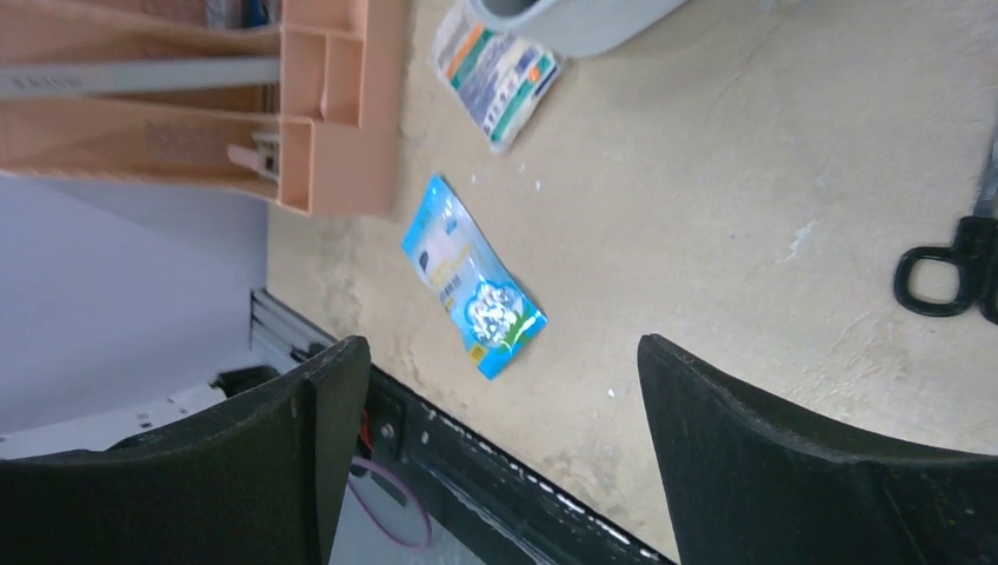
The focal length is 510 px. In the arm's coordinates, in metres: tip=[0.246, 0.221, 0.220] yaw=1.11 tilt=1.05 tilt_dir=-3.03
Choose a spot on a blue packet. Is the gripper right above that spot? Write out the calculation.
Blue packet: pixel (497, 317)
Where the gripper would land: (749, 294)
Error right in the picture ≈ -0.192 m
Error up in the picture ≈ -0.029 m
Picture right, in the arm's axes = (cos(yaw), sin(yaw)) = (cos(1.11), sin(1.11)) = (0.445, 0.896)
Picture up, in the arm's axes = (-sin(yaw), cos(yaw)) = (-0.896, 0.445)
Move = error right × picture right + error up × picture up = -0.192 × (0.445, 0.896) + (-0.029) × (-0.896, 0.445) = (-0.059, -0.185) m
Goal = tip + move = (0.246, 0.221) + (-0.059, -0.185) = (0.187, 0.036) m
Length of the move = √((-0.059)² + (-0.185)²) = 0.194 m
Lined up (within 0.02 m)? 0.194 ≥ 0.02, so no
